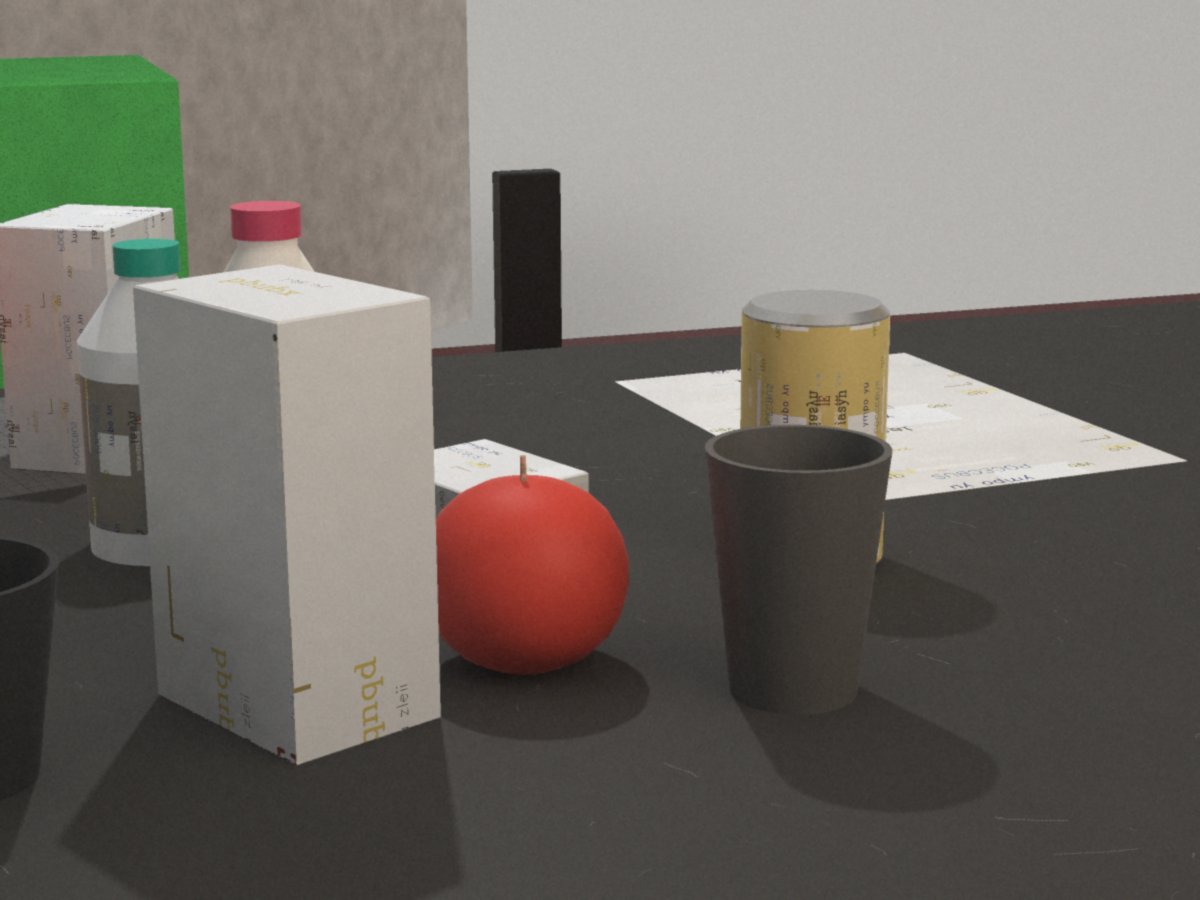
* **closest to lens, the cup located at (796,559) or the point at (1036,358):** The cup located at (796,559)
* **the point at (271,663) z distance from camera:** 746 mm
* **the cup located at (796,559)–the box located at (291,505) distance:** 185 mm
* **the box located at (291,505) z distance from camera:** 723 mm
